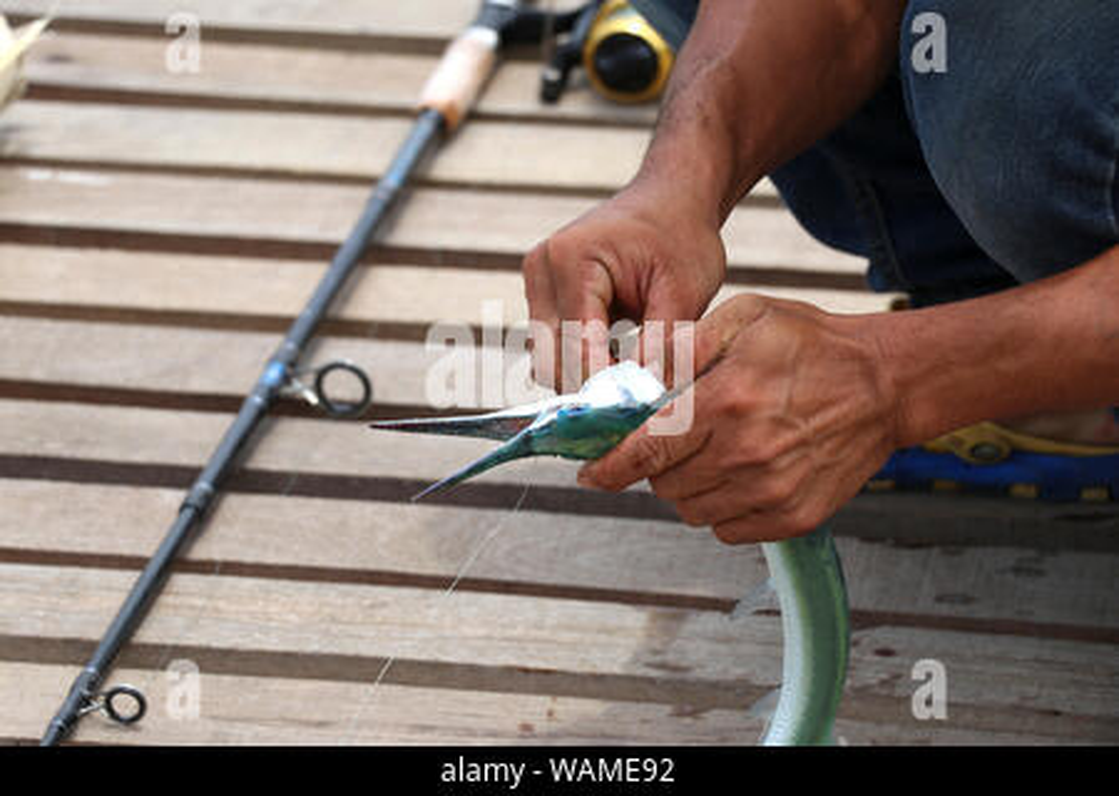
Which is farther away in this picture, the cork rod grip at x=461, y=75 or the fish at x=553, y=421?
the cork rod grip
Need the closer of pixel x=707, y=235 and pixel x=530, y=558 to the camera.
pixel x=707, y=235
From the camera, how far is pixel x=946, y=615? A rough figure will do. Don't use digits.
one hundred thirty-eight centimetres
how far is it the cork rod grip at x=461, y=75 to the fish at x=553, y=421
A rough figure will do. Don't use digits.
seventy-nine centimetres
